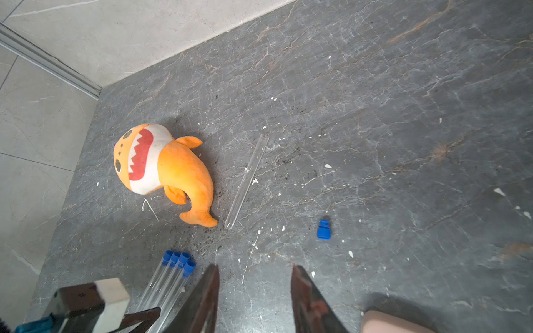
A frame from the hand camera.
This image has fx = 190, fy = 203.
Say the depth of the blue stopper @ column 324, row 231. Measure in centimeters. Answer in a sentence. It's about 23 centimeters away.
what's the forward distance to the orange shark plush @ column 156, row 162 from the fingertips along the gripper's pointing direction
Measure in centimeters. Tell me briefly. About 21 centimeters along the axis.
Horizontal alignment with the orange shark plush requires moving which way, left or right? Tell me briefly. Left for the orange shark plush.
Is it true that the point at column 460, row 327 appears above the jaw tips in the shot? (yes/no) No.
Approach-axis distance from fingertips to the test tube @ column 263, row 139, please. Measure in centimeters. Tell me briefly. Something like 24 centimeters.
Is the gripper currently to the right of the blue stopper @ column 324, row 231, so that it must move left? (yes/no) No
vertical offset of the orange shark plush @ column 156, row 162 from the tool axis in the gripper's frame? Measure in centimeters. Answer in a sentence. Shift 4 centimeters down.
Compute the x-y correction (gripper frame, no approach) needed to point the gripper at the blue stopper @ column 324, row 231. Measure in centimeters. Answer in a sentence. Go 8 centimeters right and 8 centimeters down.
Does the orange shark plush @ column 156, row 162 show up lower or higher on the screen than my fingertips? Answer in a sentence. In the photo, the orange shark plush @ column 156, row 162 appears higher than the fingertips.
